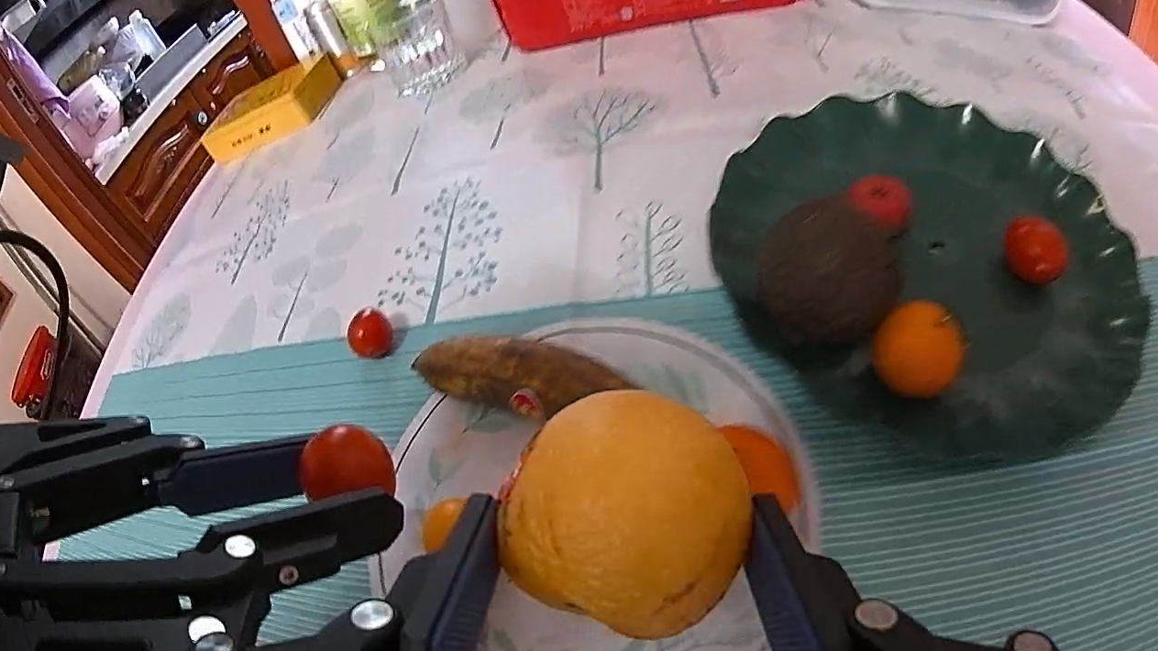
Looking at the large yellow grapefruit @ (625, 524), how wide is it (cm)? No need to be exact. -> Approximately 5 centimeters.
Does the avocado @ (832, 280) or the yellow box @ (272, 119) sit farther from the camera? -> The yellow box.
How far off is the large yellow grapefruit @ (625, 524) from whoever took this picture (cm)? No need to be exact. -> Approximately 9 centimeters.
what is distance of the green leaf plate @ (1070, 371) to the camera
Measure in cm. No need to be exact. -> Approximately 20 centimeters.
